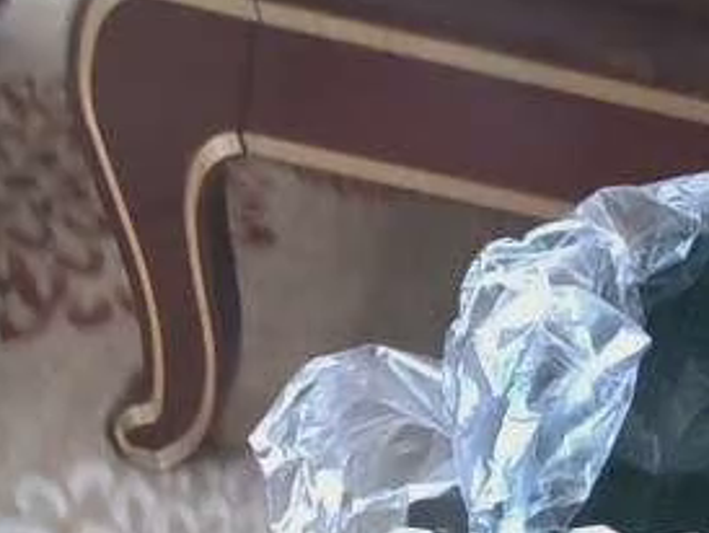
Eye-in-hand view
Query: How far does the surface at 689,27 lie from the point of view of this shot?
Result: 54.7 cm
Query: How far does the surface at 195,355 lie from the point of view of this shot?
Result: 76.9 cm
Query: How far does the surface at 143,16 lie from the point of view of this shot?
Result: 61.6 cm
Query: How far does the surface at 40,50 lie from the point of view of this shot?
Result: 143.8 cm
